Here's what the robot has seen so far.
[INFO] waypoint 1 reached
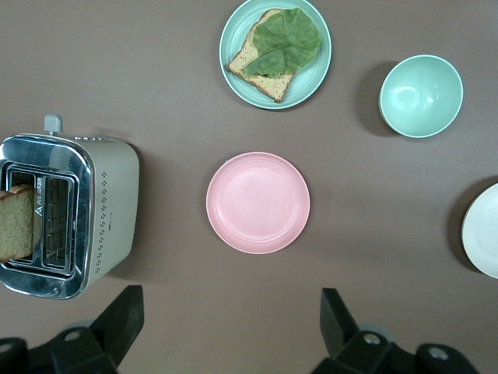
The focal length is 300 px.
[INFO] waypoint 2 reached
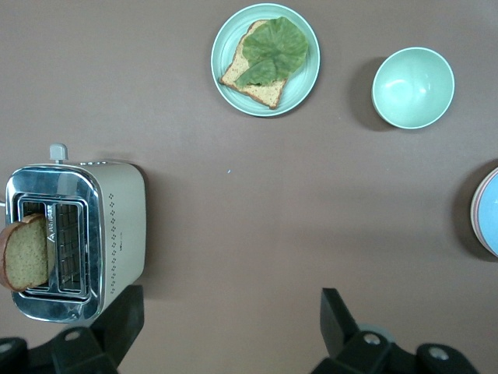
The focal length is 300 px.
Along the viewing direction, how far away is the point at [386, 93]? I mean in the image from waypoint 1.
21 inches
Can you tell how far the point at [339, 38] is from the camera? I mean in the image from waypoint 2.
22 inches
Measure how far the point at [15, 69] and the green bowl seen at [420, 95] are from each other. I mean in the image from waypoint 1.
30 inches
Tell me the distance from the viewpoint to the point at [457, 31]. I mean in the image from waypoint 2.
21 inches
